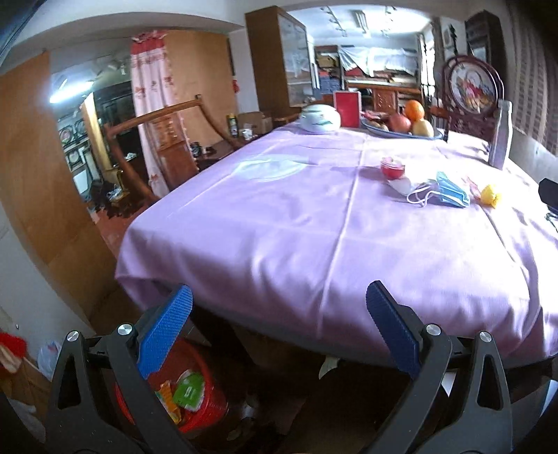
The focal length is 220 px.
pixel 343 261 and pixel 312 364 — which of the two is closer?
pixel 343 261

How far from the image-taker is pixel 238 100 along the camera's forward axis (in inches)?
97.40

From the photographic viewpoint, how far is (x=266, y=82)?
222.7 cm

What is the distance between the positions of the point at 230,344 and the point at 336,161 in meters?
0.588

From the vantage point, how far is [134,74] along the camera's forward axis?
1.152 m

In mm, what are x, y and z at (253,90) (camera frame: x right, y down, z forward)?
(-331, -1687, 2338)

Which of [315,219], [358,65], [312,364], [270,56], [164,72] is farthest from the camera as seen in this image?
[358,65]

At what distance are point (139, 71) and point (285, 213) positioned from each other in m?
1.945

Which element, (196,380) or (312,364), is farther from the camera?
(312,364)

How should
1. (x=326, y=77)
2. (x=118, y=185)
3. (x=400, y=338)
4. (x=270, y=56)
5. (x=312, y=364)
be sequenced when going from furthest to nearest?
(x=326, y=77) > (x=118, y=185) > (x=270, y=56) > (x=312, y=364) > (x=400, y=338)

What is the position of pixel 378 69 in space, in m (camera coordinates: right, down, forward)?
(2.321, -3.596, 3.660)

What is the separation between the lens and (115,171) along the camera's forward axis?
8.445 feet

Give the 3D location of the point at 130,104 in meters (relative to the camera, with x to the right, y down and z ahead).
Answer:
(-2.668, -2.123, 2.707)

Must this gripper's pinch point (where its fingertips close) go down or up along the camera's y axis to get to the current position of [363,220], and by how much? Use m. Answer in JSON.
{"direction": "up", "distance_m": 0.039}

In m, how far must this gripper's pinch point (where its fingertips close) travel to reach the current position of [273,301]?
0.069

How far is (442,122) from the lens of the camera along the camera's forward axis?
215.8cm

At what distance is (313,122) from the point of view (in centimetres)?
62.9

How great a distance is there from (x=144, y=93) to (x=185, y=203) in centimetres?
174.0

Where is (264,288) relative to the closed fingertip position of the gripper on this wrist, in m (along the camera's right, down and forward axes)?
(-0.014, 0.025, 0.062)

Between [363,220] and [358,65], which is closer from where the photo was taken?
[363,220]

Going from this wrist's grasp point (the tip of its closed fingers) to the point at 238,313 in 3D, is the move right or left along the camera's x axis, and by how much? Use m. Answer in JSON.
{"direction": "left", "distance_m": 0.045}

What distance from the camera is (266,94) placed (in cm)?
232.2

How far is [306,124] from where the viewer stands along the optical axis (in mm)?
651

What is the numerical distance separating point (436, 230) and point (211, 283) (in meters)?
0.282

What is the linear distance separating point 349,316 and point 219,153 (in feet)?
6.643

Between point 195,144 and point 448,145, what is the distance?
201.4 centimetres

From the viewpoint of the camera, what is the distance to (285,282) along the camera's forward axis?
18.9 centimetres
